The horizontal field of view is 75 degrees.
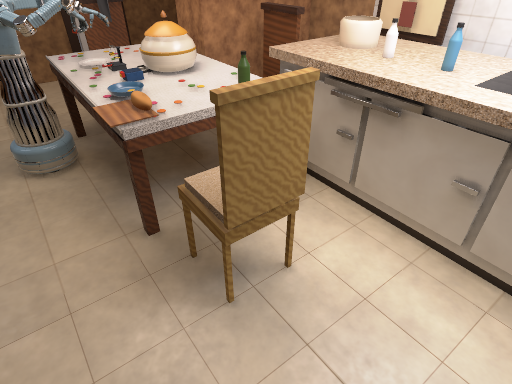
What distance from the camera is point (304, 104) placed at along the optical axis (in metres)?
1.319

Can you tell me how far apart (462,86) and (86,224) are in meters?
2.390

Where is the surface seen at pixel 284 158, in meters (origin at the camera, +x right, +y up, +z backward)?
(0.119, 0.140, -1.396)

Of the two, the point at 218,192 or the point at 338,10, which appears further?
the point at 338,10

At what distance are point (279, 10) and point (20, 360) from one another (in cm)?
290.2

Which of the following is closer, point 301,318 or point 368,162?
point 301,318

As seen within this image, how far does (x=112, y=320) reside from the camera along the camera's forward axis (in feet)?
5.424

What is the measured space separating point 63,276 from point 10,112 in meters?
1.476

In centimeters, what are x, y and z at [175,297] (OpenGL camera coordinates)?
(-42.6, -55.9, -176.4)

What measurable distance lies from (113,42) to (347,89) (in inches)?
113.47

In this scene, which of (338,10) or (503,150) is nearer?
(503,150)

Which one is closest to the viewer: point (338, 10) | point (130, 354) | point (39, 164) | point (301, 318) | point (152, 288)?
point (130, 354)

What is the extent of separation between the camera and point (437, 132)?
174.8cm

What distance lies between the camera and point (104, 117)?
69.92 inches

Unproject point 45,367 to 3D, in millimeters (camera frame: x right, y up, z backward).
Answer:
(-925, -771, -1464)

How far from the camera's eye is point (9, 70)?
2.403 metres

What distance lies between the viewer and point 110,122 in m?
1.721

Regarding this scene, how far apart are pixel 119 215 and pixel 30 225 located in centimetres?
57.6

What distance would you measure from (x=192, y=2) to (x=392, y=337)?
118.03 inches

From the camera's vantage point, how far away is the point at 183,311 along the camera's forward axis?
1693mm

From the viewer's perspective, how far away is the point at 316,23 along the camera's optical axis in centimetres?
359.1

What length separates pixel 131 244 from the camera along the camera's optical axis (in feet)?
6.868

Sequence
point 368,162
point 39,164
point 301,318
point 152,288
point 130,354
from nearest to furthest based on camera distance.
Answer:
point 130,354 < point 301,318 < point 152,288 < point 368,162 < point 39,164
